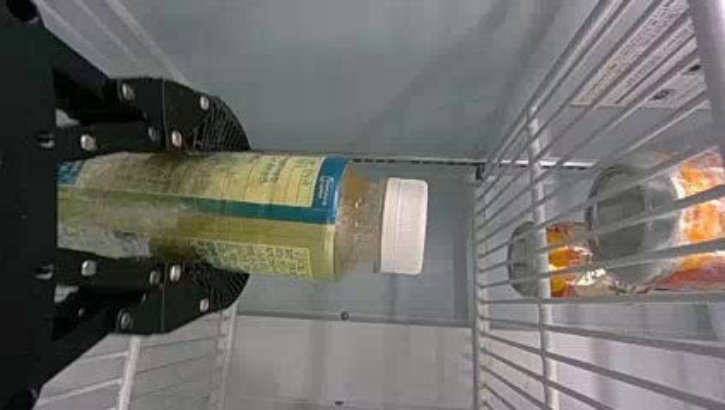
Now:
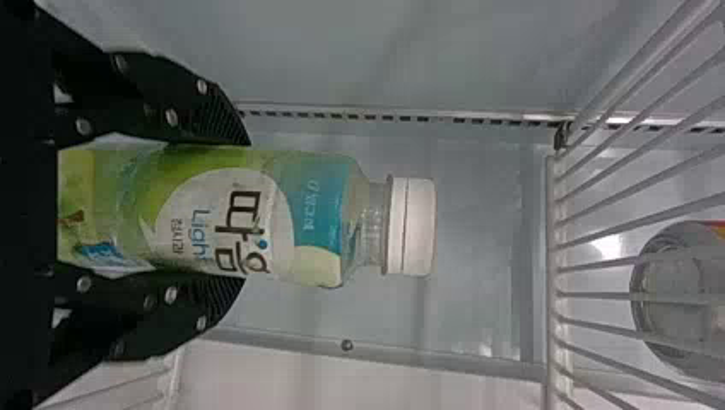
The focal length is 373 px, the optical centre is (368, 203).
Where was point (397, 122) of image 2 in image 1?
[374, 163]
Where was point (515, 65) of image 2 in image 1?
[446, 134]
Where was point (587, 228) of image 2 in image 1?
[494, 228]
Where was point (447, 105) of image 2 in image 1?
[407, 153]
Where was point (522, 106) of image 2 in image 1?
[454, 153]
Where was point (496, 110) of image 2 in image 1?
[438, 155]
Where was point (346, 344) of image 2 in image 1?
[344, 315]
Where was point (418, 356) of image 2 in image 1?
[393, 319]
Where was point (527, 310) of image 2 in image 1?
[463, 284]
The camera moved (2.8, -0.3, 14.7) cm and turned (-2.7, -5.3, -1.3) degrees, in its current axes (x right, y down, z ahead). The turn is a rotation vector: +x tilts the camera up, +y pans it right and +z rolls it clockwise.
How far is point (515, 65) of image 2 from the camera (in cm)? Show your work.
Same point in image 1: (446, 134)
Lens distortion: small
Corrected for the turn = (446, 134) rotated by (2.7, 5.3, 1.3) degrees = (486, 116)
Disparity in y = 116 - 65 = 51 px
Pixels from centre = 116 - 203 = -87 px
Depth = (focal length * move down - pixels from centre * move ahead) / disparity = (373 * (-0.3) - (-87) * 14.7) / 51 = (-111.9 - (-1278.9)) / 51 = 1167 / 51 = 22.9 cm
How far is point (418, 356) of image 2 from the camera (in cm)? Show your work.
Same point in image 1: (393, 319)
Lens distortion: small
Corrected for the turn = (393, 319) rotated by (2.7, 5.3, 1.3) degrees = (425, 302)
Disparity in y = 302 - 356 = -54 px
Pixels from centre = 302 - 203 = 99 px
Depth = (focal length * move down - pixels from centre * move ahead) / disparity = (373 * (-0.3) - 99 * 14.7) / (-54) = (-111.9 - 1455.3) / (-54) = -1567.2 / (-54) = 29.0 cm
